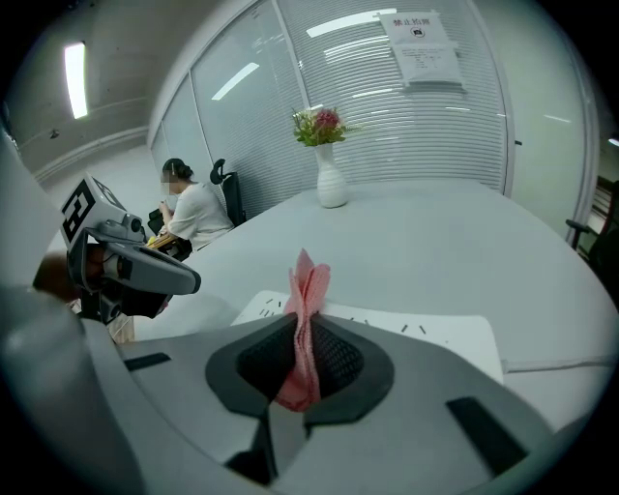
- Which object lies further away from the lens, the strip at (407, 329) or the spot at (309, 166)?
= spot at (309, 166)
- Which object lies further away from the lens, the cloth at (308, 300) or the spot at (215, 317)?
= spot at (215, 317)
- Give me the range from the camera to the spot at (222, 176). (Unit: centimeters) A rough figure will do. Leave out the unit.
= 106
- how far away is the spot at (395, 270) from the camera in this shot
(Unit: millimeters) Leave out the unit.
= 180
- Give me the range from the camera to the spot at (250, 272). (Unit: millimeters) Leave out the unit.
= 264
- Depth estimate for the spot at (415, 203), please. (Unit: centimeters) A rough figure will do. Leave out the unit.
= 35
